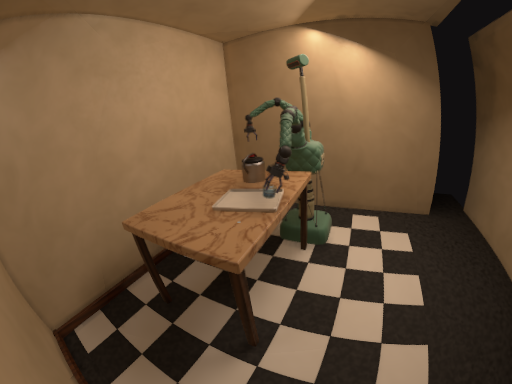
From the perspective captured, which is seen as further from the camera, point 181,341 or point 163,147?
point 163,147

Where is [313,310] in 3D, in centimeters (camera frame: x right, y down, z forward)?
(40.9, 84.2, 125.3)

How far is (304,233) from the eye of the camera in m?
1.868

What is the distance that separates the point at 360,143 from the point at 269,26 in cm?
194.7

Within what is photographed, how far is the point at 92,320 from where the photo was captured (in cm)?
110.6

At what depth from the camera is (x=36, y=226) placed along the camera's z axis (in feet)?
2.795

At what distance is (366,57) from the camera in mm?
1836

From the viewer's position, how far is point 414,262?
1433mm

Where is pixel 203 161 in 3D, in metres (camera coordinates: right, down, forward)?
(-0.670, -0.389, 2.543)

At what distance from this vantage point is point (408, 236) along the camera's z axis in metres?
1.810

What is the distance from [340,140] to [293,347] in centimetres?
228.9

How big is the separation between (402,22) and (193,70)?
2.705m

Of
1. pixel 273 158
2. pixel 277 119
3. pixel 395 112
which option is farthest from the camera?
pixel 273 158

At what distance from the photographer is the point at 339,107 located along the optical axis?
2.243 metres

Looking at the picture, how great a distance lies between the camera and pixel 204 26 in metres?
1.871

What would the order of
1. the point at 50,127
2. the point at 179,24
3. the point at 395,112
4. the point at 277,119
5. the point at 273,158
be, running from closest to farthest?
the point at 50,127
the point at 179,24
the point at 395,112
the point at 277,119
the point at 273,158

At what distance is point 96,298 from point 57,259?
52.4 cm

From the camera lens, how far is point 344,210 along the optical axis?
2.603m

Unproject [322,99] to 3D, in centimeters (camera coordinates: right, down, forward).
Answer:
(83.3, -115.8, 230.1)

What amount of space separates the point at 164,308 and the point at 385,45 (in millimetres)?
3527

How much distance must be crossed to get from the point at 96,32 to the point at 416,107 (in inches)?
134.05

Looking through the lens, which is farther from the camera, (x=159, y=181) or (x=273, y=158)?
(x=273, y=158)

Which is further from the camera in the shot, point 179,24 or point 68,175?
point 179,24
